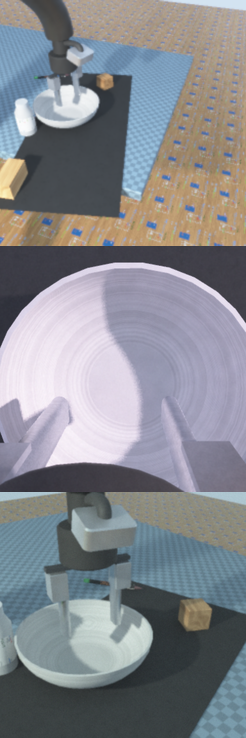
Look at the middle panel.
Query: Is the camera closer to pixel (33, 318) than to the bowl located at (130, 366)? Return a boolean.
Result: true
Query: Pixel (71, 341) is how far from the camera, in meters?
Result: 0.190 m
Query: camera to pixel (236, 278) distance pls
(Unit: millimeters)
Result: 184 mm
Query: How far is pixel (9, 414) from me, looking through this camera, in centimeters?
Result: 17.3 cm
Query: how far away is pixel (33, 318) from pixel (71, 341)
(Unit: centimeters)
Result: 3.9 cm
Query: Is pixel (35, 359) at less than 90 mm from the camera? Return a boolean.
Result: false
